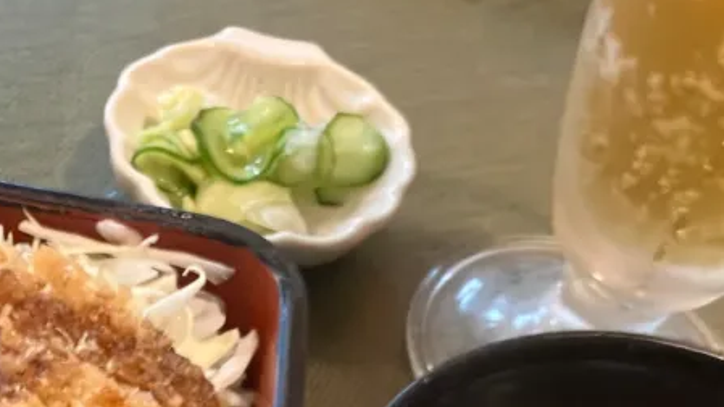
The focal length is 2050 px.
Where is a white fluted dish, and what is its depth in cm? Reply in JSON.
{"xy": [245, 81], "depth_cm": 54.2}
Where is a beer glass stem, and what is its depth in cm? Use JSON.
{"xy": [602, 307], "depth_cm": 48.6}
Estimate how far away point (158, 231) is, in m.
0.45
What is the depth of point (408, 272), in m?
0.51
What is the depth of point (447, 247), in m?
0.52
